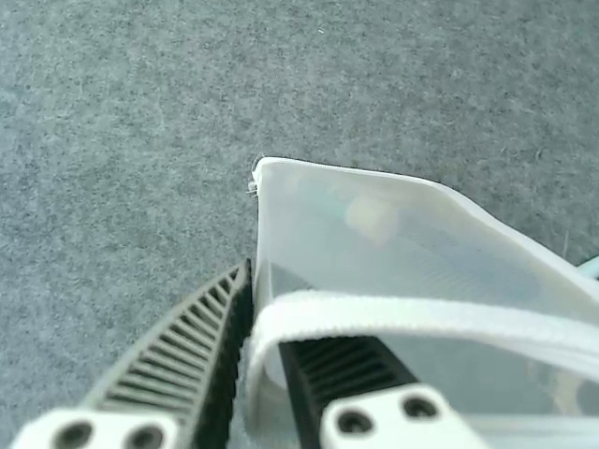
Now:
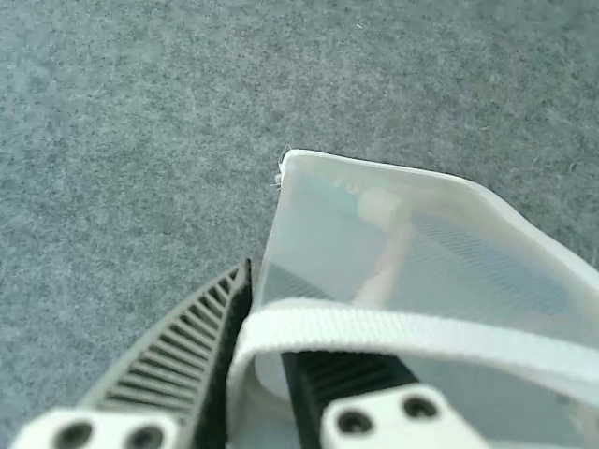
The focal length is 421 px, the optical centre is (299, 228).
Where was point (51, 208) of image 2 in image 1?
[26, 230]
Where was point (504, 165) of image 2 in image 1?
[471, 157]
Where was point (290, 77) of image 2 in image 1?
[256, 85]
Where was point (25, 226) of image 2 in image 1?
[1, 250]
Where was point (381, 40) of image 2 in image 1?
[343, 44]
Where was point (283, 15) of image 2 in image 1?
[245, 25]
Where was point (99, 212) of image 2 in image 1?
[74, 231]
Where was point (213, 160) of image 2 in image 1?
[184, 172]
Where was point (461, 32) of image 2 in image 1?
[422, 30]
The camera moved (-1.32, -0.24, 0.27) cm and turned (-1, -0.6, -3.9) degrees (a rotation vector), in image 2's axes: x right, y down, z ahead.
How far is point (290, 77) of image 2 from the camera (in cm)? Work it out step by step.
In image 1: (256, 85)
Lens distortion: small
Without the rotation = (256, 85) rotated by (1, 0.6, 3.9) degrees = (270, 74)
Parallax in x = 270 − 290 = -20 px
Pixels from centre = 270 − 299 = -29 px
Depth = (focal length × move right − pixels from centre × move ahead) / parallax = (421 × (-1.32) − (-29) × 0.27) / (-20) = (-555.72 − (-7.83)) / (-20) = -547.89 / (-20) = 27.4 cm
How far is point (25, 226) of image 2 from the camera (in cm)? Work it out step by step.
In image 1: (1, 250)
Lens distortion: small
Without the rotation = (1, 250) rotated by (1, 0.6, 3.9) degrees = (7, 223)
Parallax in x = 7 − 25 = -18 px
Pixels from centre = 7 − 299 = -292 px
Depth = (focal length × move right − pixels from centre × move ahead) / parallax = (421 × (-1.32) − (-292) × 0.27) / (-18) = (-555.72 − (-78.84)) / (-18) = -476.88 / (-18) = 26.5 cm
